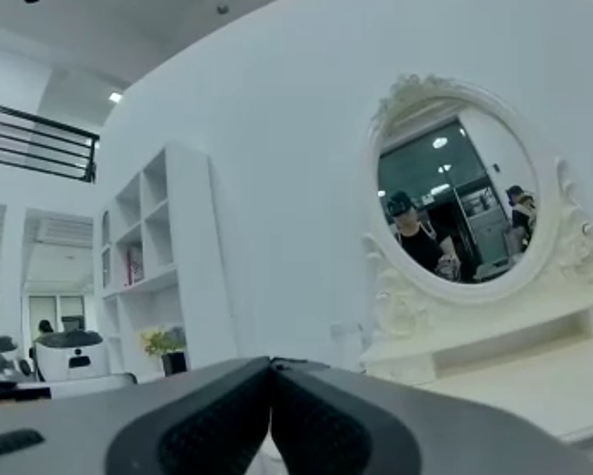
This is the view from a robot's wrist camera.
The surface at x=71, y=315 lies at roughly 4913 millimetres from the camera.
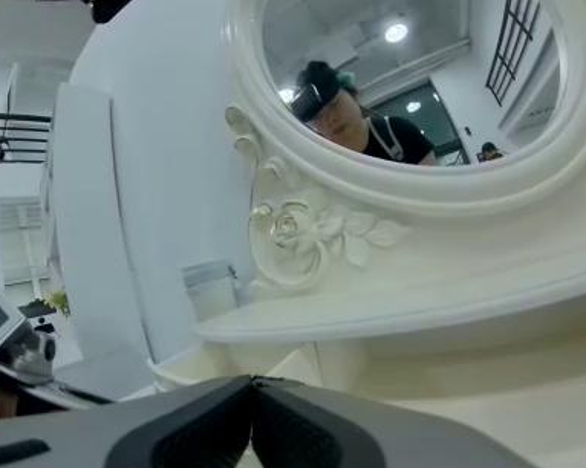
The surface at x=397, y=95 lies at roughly 284 millimetres from the camera.
